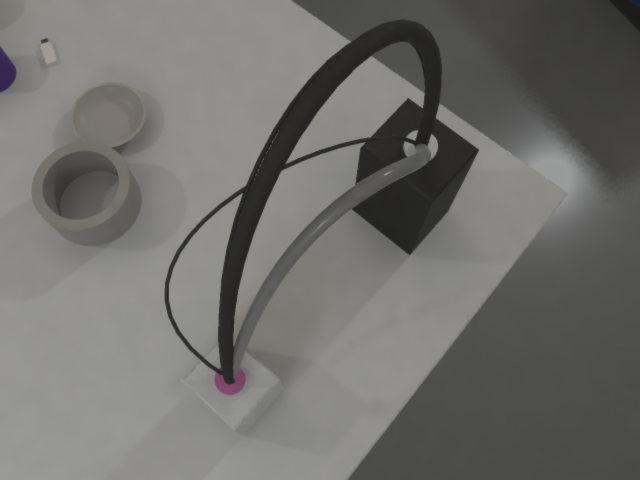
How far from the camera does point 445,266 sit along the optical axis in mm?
680

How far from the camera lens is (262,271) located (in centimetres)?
67.7

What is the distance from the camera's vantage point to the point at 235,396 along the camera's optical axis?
56.4cm

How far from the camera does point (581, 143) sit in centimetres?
163.3

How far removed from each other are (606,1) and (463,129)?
1324 millimetres

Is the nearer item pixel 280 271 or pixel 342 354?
pixel 280 271

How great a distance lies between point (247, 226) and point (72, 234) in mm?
347

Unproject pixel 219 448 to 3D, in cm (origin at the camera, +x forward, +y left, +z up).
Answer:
(61.8, 9.5, -19.7)

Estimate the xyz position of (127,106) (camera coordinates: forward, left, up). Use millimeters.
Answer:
(737, 217, 150)

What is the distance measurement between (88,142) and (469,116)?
1.181 m

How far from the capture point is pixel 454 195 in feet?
2.125

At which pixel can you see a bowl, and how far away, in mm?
(108, 114), 734 mm

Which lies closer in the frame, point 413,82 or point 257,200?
point 257,200

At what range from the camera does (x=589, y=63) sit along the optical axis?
5.622 feet

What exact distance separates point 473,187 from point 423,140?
19.2 centimetres

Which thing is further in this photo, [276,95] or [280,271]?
[276,95]

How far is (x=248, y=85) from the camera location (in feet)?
2.469

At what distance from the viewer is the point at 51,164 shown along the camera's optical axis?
66.4 cm
